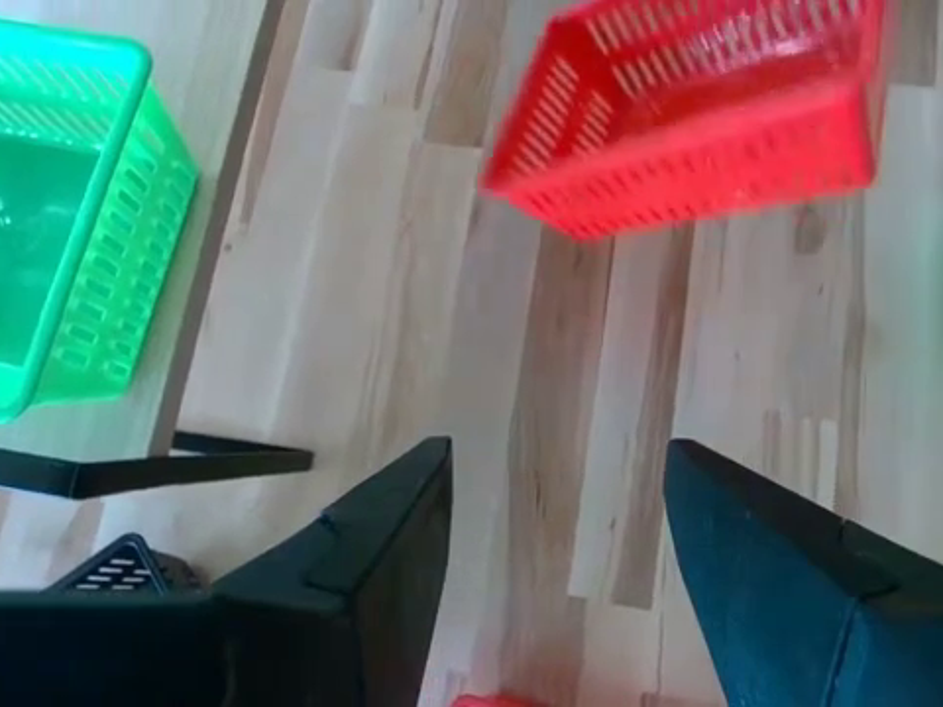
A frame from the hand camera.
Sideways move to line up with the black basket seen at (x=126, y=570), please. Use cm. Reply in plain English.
Just about 20.0cm to the left.
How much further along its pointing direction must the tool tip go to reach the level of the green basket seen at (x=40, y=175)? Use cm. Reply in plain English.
About 15.5cm along the axis.
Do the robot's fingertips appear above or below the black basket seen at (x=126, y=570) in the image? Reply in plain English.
In the image, the robot's fingertips are above the black basket seen at (x=126, y=570).
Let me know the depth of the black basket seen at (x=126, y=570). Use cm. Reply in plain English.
Roughly 30.9cm.
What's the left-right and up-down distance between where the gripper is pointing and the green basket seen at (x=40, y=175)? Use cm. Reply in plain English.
Approximately 19.3cm to the left and 3.9cm up.
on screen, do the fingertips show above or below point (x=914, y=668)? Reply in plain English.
In the picture, the fingertips are above point (x=914, y=668).
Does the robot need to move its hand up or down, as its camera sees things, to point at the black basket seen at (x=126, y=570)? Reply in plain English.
Down, toward the black basket seen at (x=126, y=570).
